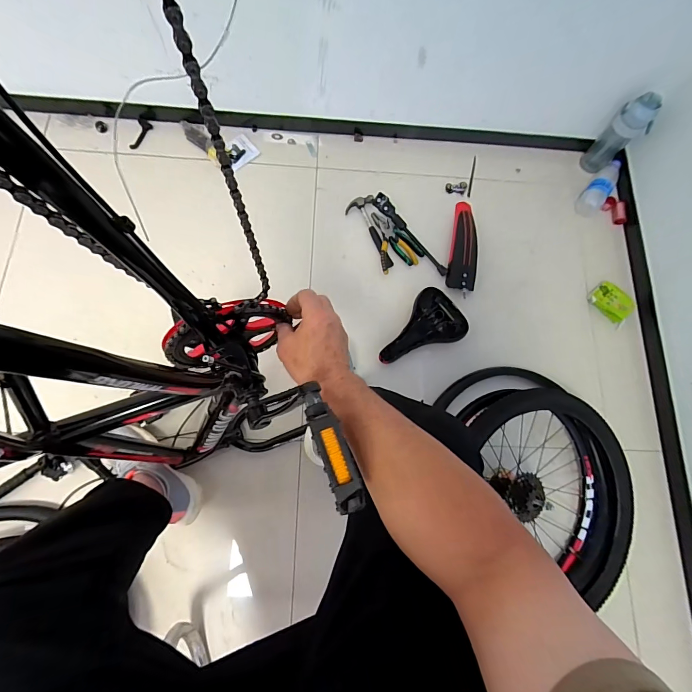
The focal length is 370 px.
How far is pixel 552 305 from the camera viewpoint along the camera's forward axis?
3.383 feet

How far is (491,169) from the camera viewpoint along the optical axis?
1106 mm

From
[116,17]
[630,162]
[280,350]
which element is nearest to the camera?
[280,350]

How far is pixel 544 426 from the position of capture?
882 millimetres

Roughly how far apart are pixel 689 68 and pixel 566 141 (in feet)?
0.990

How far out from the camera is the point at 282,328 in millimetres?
461

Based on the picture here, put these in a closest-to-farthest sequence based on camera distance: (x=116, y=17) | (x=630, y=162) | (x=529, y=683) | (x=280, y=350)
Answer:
1. (x=529, y=683)
2. (x=280, y=350)
3. (x=116, y=17)
4. (x=630, y=162)

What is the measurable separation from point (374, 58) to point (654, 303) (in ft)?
3.136

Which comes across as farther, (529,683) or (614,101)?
(614,101)

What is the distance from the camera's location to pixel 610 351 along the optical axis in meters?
1.001

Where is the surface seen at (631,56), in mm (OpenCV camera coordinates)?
(659, -669, 855)

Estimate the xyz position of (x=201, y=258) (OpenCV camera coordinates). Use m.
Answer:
(-0.393, -0.237, 1.006)

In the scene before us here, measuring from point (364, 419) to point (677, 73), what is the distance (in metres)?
1.092

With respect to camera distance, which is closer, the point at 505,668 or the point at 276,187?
the point at 505,668

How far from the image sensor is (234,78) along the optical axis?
3.270ft

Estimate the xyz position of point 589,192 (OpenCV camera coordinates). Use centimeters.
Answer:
(69.4, -43.6, 105.4)

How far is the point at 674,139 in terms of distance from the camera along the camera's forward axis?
0.867 m

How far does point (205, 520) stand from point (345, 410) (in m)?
0.722

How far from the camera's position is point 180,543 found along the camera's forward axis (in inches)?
33.91

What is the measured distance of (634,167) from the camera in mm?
1012

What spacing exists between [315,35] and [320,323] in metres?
0.827

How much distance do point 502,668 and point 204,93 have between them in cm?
40.2
